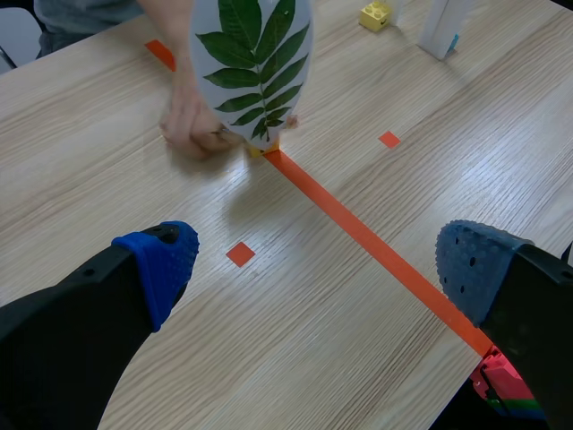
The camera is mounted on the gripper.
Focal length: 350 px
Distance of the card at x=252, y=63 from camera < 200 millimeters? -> No.
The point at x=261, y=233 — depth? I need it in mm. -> 344 millimeters.
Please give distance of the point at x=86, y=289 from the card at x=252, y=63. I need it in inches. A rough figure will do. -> 10 inches.
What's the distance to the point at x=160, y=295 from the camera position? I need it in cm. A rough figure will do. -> 10 centimeters.
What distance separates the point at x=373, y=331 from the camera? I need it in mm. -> 303 millimeters.
